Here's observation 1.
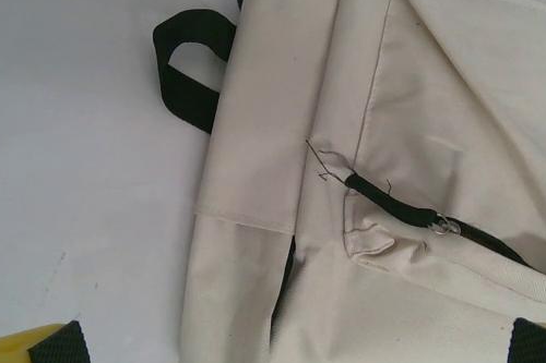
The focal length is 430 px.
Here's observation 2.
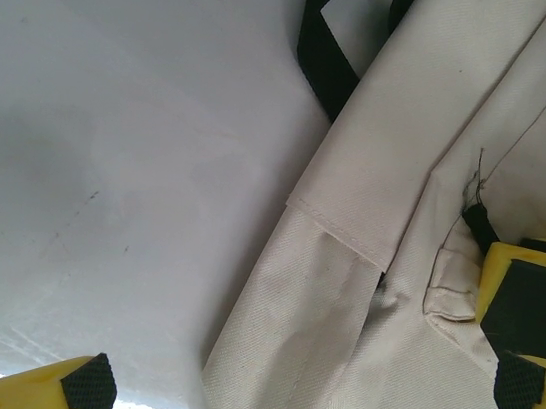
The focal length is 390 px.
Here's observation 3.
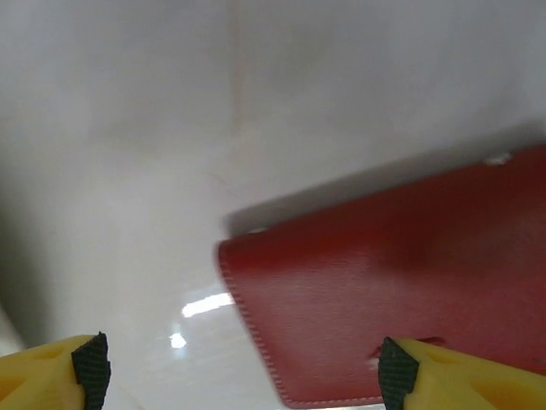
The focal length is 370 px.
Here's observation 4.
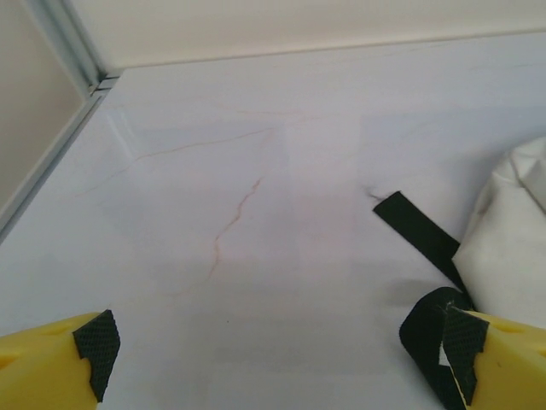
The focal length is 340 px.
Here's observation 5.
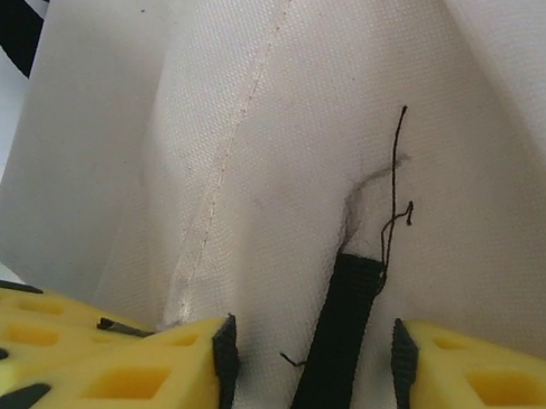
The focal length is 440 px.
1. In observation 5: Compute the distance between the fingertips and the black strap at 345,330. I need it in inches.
0.3 inches.
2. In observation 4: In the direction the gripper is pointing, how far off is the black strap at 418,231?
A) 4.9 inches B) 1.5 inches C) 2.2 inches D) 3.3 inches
A
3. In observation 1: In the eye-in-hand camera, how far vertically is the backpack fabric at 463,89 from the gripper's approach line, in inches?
0.3 inches up.
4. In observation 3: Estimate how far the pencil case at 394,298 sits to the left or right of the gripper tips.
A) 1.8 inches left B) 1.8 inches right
B
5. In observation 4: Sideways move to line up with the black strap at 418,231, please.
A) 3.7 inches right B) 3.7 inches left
A
